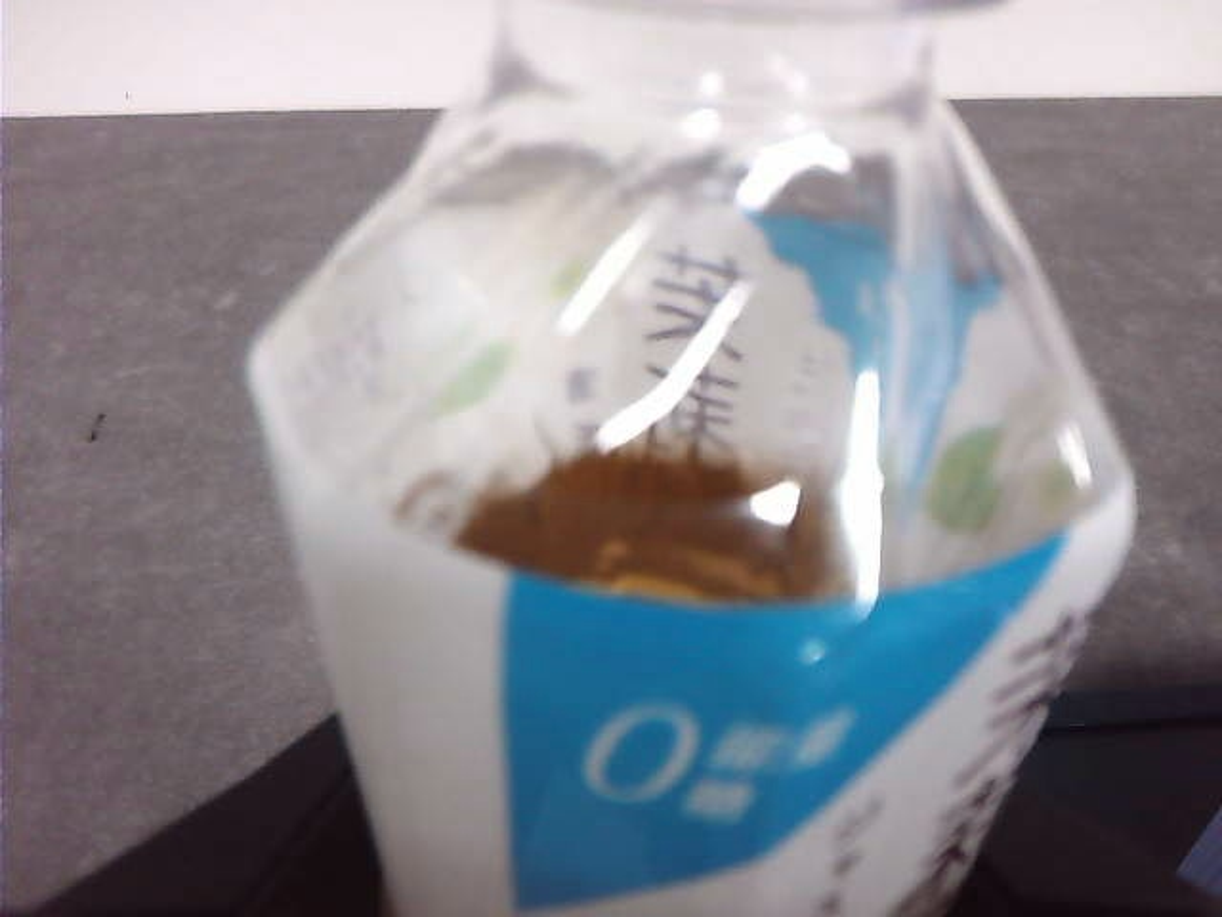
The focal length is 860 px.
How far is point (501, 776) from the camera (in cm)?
6.2
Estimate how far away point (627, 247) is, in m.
0.311
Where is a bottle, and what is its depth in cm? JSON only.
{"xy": [707, 482], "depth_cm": 25.7}
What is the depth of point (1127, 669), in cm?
26.2
